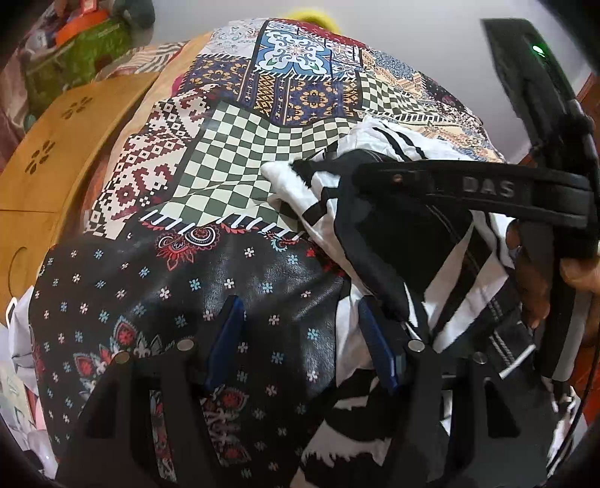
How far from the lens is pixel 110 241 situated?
111 mm

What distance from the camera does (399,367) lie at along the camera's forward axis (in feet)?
0.212

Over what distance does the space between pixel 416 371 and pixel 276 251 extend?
104 mm

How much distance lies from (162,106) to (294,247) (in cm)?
22.3

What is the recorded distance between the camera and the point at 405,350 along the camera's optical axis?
70 millimetres

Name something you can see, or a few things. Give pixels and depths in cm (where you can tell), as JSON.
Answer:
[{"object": "patterned patchwork cloth", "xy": [240, 150], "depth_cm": 23.2}, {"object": "wooden board", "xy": [56, 158]}]

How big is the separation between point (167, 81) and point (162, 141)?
0.182 metres

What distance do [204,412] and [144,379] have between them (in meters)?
0.053

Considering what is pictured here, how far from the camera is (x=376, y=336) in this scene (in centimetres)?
8.3

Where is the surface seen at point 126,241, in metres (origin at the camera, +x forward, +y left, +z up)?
(0.116, 0.110, 0.000)

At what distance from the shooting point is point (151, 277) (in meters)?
0.106

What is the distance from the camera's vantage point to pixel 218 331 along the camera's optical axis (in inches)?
3.25

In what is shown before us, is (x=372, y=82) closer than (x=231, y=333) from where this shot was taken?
No

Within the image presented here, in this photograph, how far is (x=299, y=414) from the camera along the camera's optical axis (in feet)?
0.316

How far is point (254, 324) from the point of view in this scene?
11.7cm

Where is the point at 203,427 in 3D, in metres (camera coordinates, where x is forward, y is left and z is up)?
(0.042, 0.026, -0.049)

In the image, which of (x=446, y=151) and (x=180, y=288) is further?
(x=446, y=151)

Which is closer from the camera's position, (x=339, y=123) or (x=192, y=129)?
(x=192, y=129)
